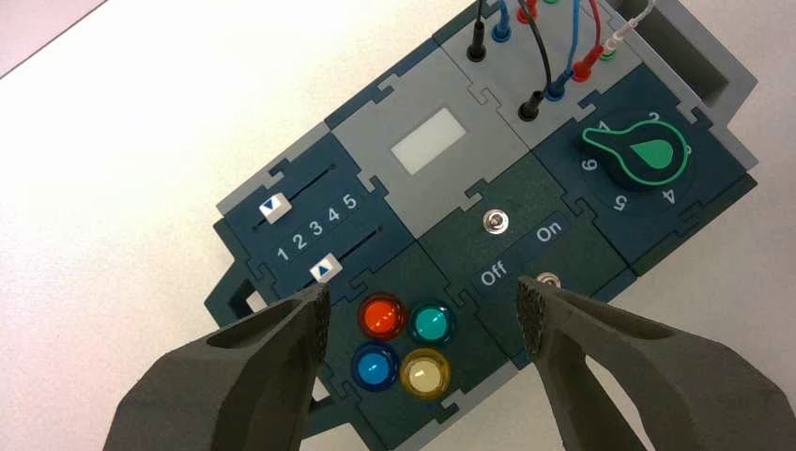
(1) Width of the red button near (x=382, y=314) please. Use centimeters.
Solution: 3.0
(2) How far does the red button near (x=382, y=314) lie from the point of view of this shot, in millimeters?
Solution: 266
